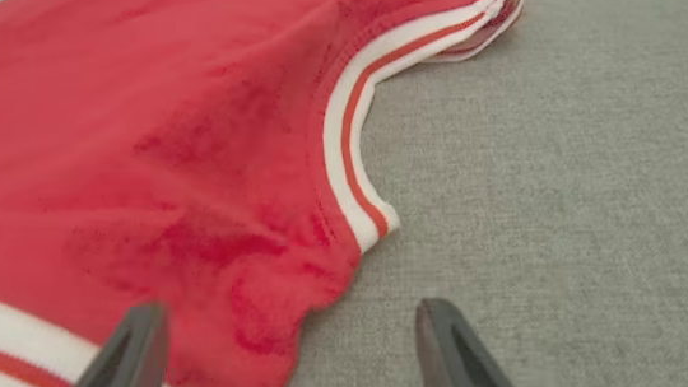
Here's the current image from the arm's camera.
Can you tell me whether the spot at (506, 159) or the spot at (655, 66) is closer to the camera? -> The spot at (506, 159).
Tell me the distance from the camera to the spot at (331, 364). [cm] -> Approximately 14.6 centimeters.
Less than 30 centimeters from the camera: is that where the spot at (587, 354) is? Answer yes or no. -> Yes.
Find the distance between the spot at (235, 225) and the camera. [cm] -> Approximately 16.2 centimeters.
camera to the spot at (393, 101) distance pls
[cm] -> Approximately 24.2 centimeters.
